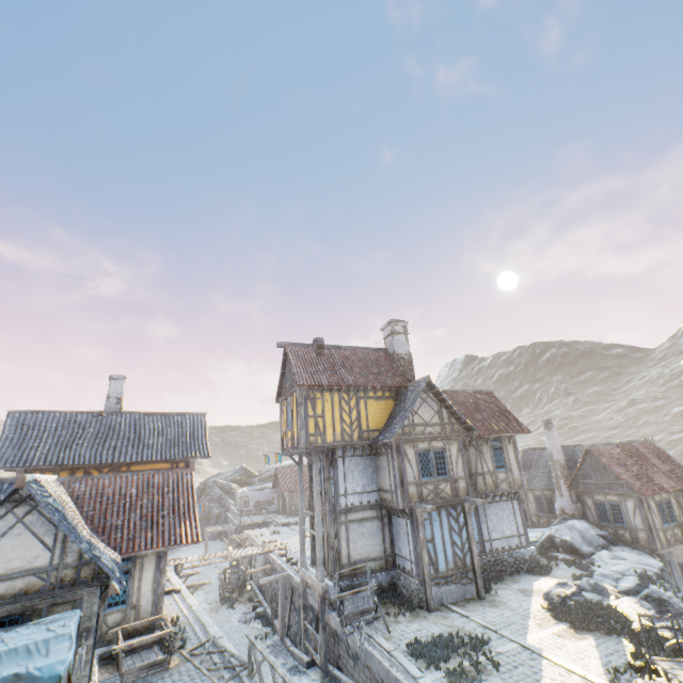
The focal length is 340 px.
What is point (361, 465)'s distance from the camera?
18.0m

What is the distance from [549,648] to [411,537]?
232 inches

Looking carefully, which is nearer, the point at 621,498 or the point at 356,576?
the point at 356,576

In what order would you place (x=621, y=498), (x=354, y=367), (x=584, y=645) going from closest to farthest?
1. (x=584, y=645)
2. (x=354, y=367)
3. (x=621, y=498)

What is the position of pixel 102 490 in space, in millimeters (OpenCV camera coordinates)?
(-10547, 6583, 15102)

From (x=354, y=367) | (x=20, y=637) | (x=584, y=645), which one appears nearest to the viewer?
(x=20, y=637)

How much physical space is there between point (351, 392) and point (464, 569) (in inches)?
381

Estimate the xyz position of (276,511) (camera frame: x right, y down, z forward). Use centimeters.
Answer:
(-874, 2305, 4625)

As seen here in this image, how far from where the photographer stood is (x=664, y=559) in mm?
20594

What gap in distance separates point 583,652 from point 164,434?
71.2 ft

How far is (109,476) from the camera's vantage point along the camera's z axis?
15719 millimetres

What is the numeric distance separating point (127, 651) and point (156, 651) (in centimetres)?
101

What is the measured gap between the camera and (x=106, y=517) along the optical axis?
14.2 m

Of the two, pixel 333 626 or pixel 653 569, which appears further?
pixel 653 569

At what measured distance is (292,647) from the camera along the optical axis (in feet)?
59.1

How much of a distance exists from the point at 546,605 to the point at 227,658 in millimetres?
12267

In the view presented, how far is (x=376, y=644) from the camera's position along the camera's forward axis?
12.0 meters

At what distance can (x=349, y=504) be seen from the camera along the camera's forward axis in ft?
55.9

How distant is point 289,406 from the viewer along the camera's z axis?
1877 cm

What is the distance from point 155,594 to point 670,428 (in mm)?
80558

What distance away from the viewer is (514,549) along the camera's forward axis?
18.5 m

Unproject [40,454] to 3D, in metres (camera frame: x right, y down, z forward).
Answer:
(-15.17, 5.67, 17.19)

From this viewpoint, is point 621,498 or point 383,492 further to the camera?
point 621,498
